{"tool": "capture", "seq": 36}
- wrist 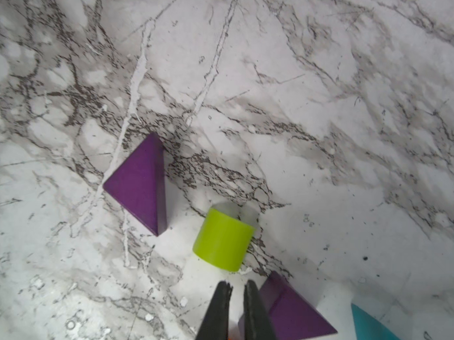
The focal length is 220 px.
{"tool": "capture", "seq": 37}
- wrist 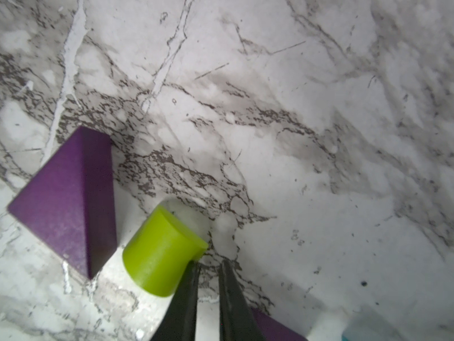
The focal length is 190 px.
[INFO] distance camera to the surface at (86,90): 10 centimeters
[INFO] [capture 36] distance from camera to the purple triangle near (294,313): 13 centimeters
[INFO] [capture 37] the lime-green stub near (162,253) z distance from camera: 9 centimeters
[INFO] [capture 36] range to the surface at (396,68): 19 centimeters
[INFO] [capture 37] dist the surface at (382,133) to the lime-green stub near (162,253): 15 centimeters
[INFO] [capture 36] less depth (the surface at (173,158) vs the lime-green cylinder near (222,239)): The lime-green cylinder near (222,239)
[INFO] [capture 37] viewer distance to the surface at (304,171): 12 centimeters
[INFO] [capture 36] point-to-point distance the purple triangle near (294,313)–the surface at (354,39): 21 centimeters
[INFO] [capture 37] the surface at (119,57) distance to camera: 10 centimeters
